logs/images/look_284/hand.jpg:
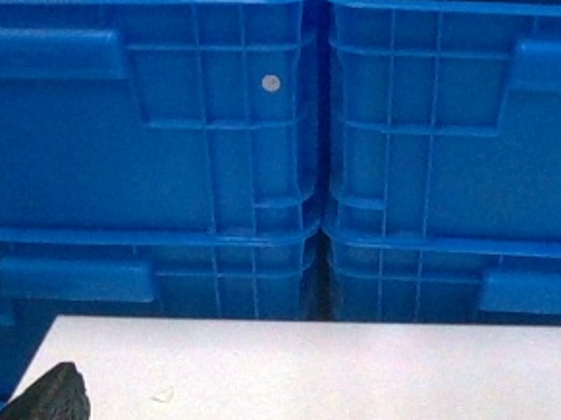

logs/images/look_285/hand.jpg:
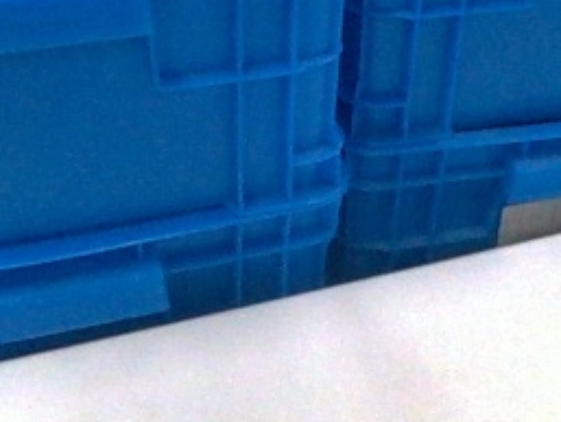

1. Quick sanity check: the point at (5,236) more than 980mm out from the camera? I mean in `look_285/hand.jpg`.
no
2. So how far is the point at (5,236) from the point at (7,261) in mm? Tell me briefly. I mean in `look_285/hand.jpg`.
They're about 12mm apart.
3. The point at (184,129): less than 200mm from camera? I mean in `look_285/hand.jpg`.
no
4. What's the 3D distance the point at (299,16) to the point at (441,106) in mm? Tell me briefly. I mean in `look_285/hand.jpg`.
Roughly 134mm.
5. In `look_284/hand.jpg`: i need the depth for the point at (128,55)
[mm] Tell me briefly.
Somewhere near 441mm.
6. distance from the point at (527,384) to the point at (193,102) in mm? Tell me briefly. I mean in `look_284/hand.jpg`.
258mm
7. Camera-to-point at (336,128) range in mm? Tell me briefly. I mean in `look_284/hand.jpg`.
Roughly 479mm.
